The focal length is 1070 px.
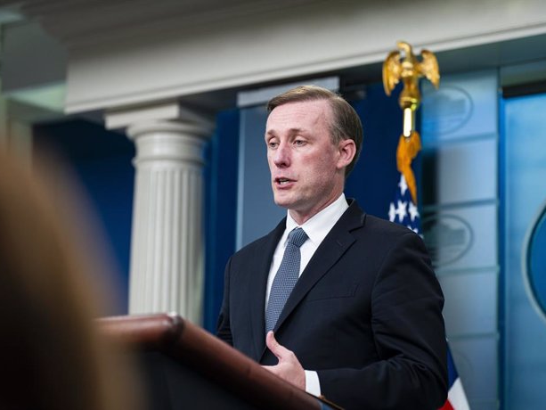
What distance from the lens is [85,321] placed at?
63 centimetres

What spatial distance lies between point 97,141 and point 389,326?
650 cm

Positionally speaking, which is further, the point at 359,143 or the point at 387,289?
the point at 359,143

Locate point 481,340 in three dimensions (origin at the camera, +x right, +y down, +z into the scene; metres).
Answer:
(1.16, 0.75, 5.94)

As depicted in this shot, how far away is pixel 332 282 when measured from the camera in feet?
7.85

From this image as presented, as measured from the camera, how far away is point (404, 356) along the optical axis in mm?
2241

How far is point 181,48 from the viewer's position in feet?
22.4

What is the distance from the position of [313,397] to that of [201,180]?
19.1 ft

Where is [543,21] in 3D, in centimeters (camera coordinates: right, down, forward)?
(140, -95, 554)

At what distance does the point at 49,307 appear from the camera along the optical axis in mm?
601

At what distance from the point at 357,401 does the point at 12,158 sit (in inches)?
65.2

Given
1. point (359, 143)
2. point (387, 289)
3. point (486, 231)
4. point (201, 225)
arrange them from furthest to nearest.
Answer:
1. point (201, 225)
2. point (486, 231)
3. point (359, 143)
4. point (387, 289)

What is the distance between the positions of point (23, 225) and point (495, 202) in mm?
5625

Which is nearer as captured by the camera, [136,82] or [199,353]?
[199,353]

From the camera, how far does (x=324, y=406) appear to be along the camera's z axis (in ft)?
5.10

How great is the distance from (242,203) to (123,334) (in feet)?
18.1

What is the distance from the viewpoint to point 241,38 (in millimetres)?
6592

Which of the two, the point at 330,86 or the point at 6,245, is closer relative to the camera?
the point at 6,245

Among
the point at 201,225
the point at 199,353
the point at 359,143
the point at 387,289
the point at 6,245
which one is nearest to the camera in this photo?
the point at 6,245

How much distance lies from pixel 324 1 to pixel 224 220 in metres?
1.66

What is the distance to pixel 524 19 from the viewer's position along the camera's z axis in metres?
5.60

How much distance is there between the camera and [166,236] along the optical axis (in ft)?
22.6

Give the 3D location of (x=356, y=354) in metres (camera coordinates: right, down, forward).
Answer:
(0.18, 0.33, 2.34)
